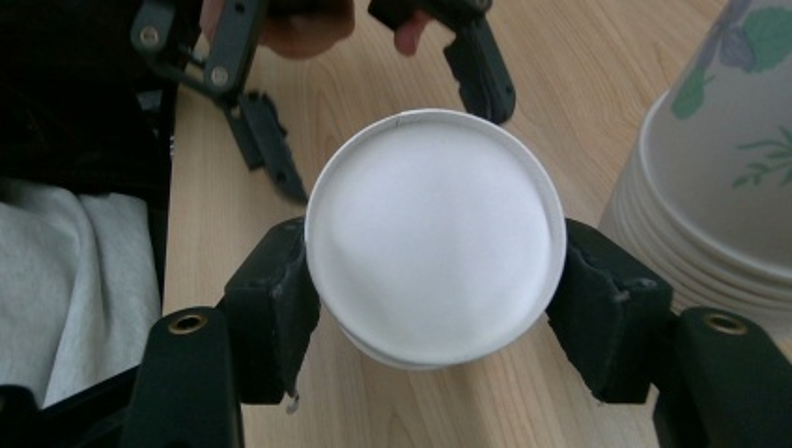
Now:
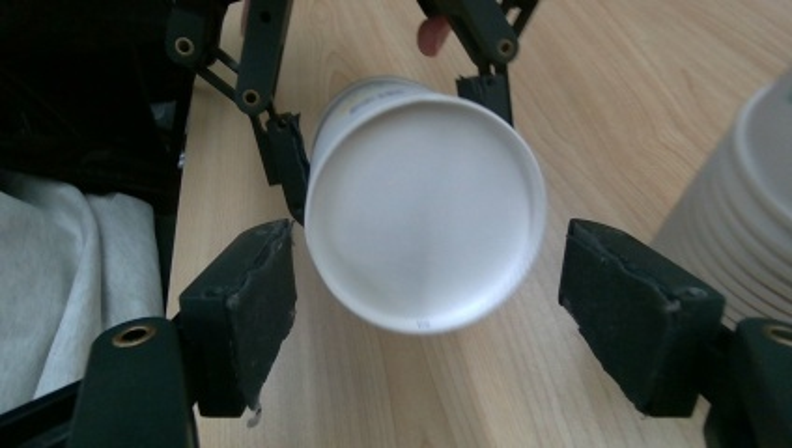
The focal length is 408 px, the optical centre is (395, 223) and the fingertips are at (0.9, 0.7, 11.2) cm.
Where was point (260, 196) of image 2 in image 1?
[242, 189]
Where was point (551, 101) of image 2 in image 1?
[521, 82]
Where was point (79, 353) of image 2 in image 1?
[85, 348]
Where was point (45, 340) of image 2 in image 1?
[56, 337]
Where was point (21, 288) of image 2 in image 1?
[26, 295]
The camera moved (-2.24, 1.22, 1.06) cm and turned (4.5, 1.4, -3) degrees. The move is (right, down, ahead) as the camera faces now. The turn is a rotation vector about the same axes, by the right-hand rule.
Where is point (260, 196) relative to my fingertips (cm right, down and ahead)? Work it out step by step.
Match in image 1: (242, 189)
Lens distortion: small
Without the rotation = (242, 189) rotated by (-4.5, -1.4, 3) degrees = (232, 213)
Parallax in x = 232 − 260 = -28 px
Pixels from centre = 232 − 395 = -163 px
Depth = (focal length × move right − pixels from centre × move ahead) / parallax = (408 × (-2.24) − (-163) × 1.06) / (-28) = (-913.92 − (-172.78)) / (-28) = -741.14 / (-28) = 26.5 cm
Right of the camera = (x − centre x) × depth / focal length = (260 − 395) × 26.5 / 408 = -8.8 cm
Down from the camera = (y − centre y) × depth / focal length = (196 − 223) × 26.5 / 408 = -1.8 cm
Offset = (right, down, depth) − fingertips = (-8.8, -1.8, 26.5) − (0.9, 0.7, 11.2) = (-9.7, -2.5, 15.3) cm
Would the fingertips close on that exact spot? no
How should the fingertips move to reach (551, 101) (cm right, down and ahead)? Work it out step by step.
Match in image 1: (521, 82)
Lens distortion: small
Without the rotation = (521, 82) rotated by (-4.5, -1.4, 3) degrees = (514, 124)
Parallax in x = 514 − 551 = -37 px
Pixels from centre = 514 − 395 = 119 px
Depth = (focal length × move right − pixels from centre × move ahead) / parallax = (408 × (-2.24) − 119 × 1.06) / (-37) = (-913.92 − 126.14) / (-37) = -1040.06 / (-37) = 28.1 cm
Right of the camera ≈ 10.9 cm
Down from the camera ≈ -8.5 cm
Offset = (right, down, depth) − fingertips = (10.9, -8.5, 28.1) − (0.9, 0.7, 11.2) = (10.0, -9.2, 16.9) cm
Would the fingertips close on that exact spot? no
